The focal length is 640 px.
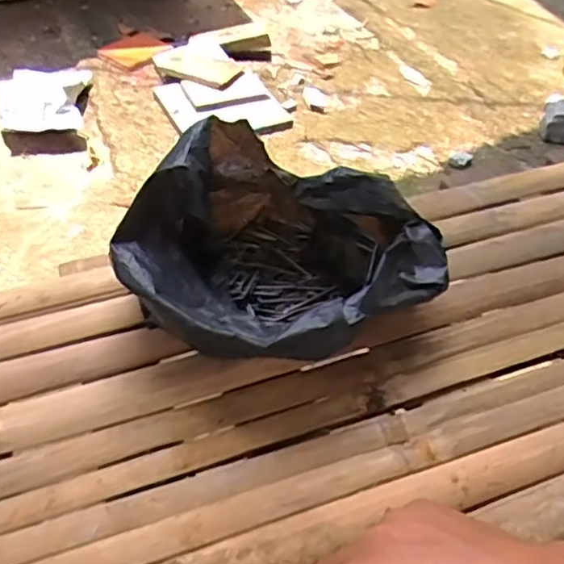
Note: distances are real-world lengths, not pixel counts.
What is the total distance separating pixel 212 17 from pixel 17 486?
1.57 meters

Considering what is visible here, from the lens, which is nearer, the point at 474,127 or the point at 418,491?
the point at 418,491

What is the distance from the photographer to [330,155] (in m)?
1.37

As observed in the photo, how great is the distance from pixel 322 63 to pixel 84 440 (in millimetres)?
1364

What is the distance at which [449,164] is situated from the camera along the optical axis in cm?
140.6

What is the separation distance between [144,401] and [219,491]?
7.6 cm

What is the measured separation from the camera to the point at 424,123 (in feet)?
4.79

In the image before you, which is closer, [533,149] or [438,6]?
[533,149]

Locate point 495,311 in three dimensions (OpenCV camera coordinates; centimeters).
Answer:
(15.7, 2.2, 47.6)

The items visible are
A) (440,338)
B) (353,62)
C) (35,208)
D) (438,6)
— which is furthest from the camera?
(438,6)

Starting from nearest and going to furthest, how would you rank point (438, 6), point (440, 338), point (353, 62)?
point (440, 338) → point (353, 62) → point (438, 6)

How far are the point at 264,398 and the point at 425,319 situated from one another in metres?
0.13

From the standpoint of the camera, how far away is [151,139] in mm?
1336

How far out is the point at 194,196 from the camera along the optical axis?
1.329 feet

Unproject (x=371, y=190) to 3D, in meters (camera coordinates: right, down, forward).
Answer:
(0.061, -0.063, 0.434)

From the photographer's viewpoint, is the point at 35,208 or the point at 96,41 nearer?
the point at 35,208

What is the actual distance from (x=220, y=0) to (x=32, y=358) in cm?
157.7

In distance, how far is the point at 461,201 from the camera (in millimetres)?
559

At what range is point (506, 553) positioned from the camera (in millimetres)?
292

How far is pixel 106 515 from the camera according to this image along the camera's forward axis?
36.7cm

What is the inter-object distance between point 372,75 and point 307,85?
18.6 cm

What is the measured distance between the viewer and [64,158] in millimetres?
1312

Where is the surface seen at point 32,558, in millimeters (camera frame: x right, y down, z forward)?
(-134, 148, 352)
